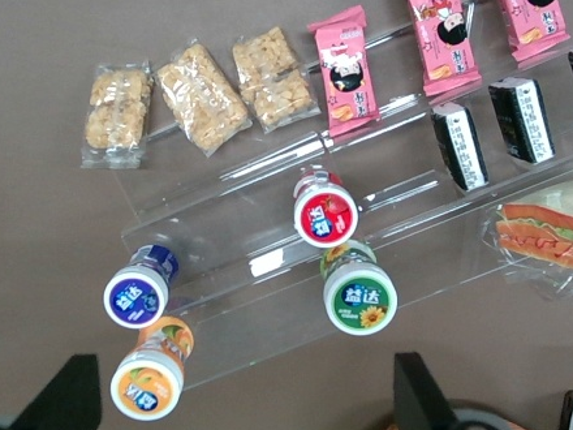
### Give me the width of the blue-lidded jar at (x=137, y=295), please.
~5.0 centimetres

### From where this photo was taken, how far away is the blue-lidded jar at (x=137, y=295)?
~44.8 centimetres

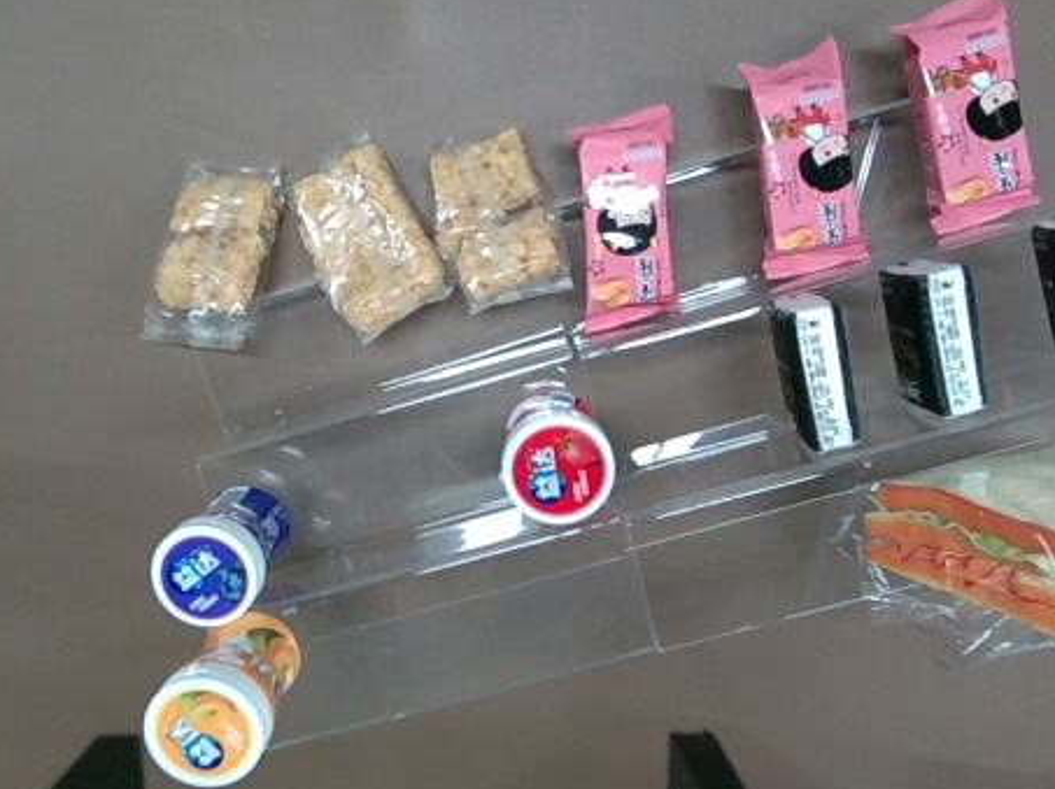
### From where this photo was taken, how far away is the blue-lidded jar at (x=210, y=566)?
~45.0 centimetres

